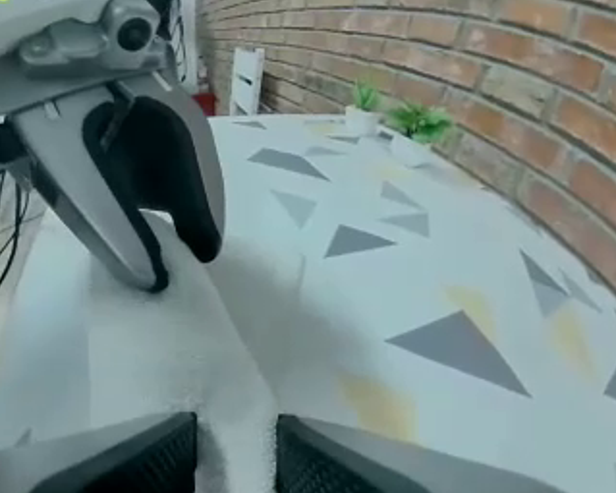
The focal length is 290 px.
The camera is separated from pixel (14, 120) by 2.9 in.
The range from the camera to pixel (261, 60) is 37.2 in.
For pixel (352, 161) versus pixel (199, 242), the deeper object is pixel (352, 161).
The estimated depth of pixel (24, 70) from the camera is 2.9 in.
